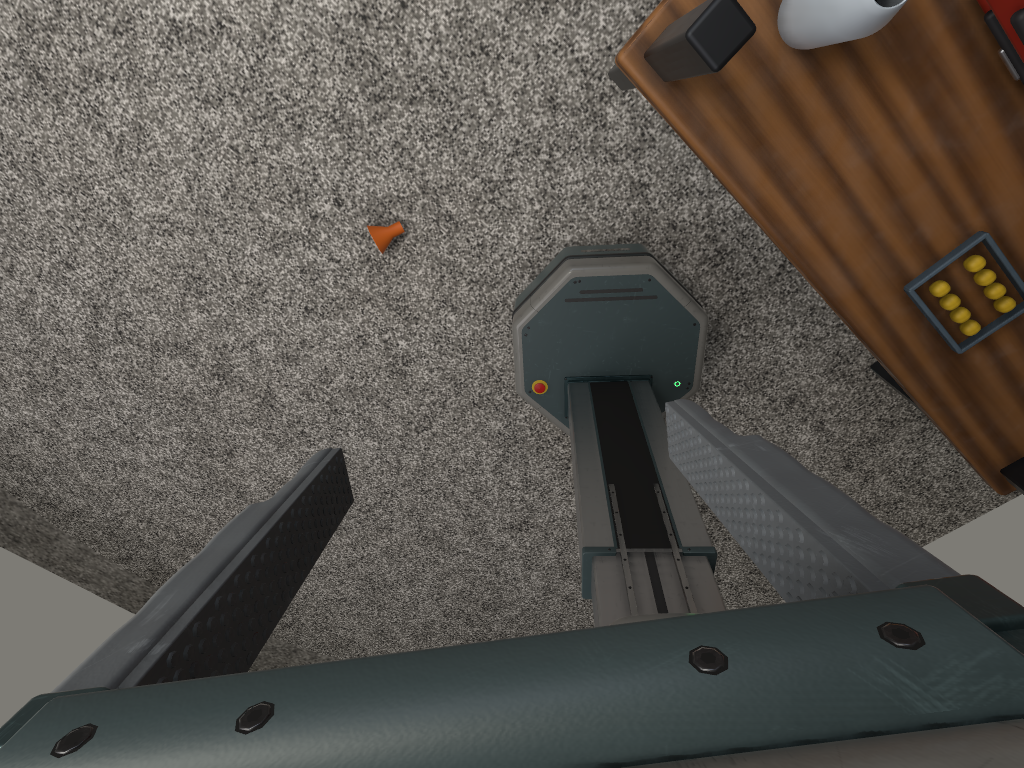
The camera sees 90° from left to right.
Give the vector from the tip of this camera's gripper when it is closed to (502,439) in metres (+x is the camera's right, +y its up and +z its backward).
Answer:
(-0.034, -0.183, -1.743)

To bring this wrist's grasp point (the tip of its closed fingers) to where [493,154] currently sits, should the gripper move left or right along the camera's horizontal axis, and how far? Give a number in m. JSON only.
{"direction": "left", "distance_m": 0.051}

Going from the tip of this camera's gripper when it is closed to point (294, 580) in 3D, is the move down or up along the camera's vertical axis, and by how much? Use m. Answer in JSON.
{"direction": "down", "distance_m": 0.031}

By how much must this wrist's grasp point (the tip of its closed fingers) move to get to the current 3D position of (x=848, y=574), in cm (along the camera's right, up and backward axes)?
(6.4, -0.7, 11.3)

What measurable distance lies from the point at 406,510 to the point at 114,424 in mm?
1187

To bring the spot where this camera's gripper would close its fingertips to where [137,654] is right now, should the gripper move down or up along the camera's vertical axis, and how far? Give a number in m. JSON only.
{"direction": "down", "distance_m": 0.024}

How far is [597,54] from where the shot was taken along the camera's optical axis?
53.15 inches

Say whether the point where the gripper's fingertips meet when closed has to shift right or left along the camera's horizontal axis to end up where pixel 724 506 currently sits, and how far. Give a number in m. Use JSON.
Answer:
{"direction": "right", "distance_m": 0.065}

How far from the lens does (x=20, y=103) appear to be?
148.3 centimetres

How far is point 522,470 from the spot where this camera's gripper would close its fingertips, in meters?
1.835

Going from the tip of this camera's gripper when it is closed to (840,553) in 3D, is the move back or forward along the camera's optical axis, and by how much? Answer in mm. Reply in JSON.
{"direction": "back", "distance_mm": 108}

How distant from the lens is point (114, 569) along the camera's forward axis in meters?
2.424

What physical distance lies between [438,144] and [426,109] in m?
0.093

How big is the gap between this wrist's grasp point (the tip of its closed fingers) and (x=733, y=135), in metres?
0.719

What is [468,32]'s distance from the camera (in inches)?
52.86

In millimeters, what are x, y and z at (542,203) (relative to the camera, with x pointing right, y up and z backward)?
(91, 540, -1535)

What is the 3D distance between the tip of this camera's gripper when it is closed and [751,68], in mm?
736

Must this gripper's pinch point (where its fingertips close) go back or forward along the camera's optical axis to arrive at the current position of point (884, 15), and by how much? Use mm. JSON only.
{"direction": "forward", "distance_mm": 312}

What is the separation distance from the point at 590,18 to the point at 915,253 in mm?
995

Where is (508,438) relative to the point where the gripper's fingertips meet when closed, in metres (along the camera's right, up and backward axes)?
(-0.011, -0.179, -1.739)
